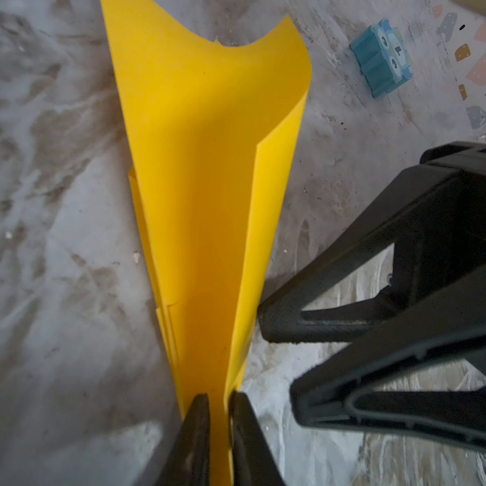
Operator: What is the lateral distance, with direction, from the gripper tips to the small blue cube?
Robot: 135 mm to the right, more or less.
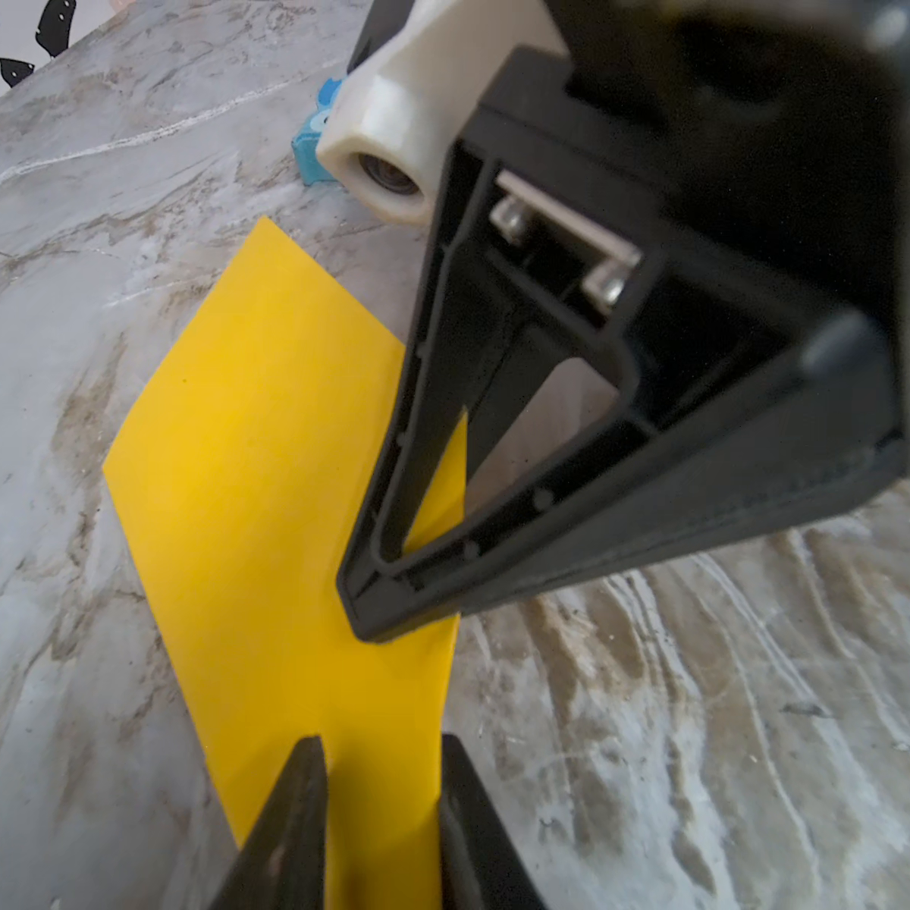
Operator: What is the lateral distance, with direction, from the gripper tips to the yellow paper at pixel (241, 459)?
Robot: 40 mm to the left, more or less.
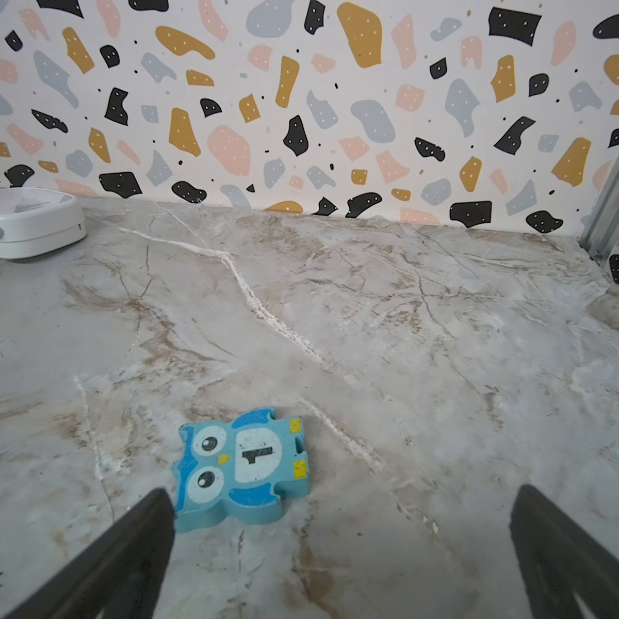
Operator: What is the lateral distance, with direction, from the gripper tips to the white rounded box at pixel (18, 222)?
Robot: 292 mm to the left, more or less.
